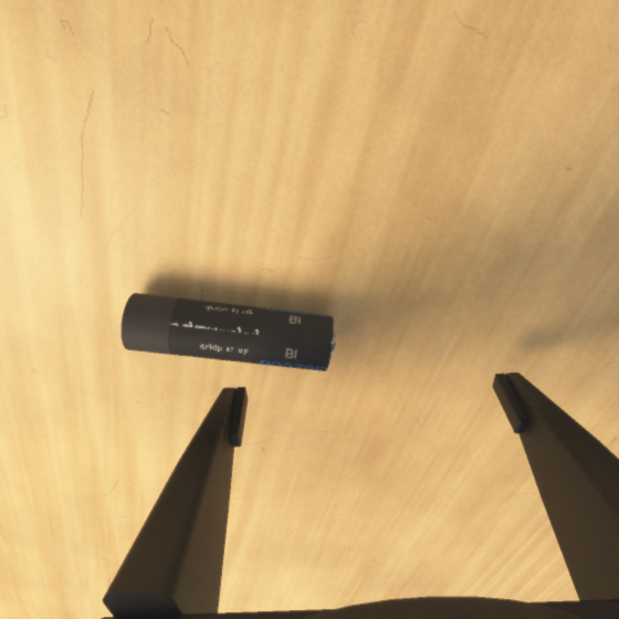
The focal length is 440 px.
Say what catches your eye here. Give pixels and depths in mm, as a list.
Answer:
- battery (228, 332): 104 mm

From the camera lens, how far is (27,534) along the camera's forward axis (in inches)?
7.08

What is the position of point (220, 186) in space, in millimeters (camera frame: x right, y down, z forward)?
(-20, -27, 97)

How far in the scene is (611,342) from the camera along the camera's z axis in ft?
0.39

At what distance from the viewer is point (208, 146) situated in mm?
92

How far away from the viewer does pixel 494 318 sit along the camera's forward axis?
11.6 centimetres

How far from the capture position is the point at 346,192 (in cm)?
9.8

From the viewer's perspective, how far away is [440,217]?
101 mm

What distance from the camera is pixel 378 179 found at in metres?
0.10

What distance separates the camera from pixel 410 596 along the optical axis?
0.676ft

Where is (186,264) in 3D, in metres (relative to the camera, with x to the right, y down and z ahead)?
(-0.030, -0.011, 0.108)

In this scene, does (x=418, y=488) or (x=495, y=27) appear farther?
(x=418, y=488)

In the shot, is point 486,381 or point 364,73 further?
point 486,381

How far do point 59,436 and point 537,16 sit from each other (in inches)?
6.64

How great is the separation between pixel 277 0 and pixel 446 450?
0.436ft

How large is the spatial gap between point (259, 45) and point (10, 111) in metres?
0.05

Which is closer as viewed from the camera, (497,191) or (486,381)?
(497,191)

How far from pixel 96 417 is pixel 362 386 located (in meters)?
0.08
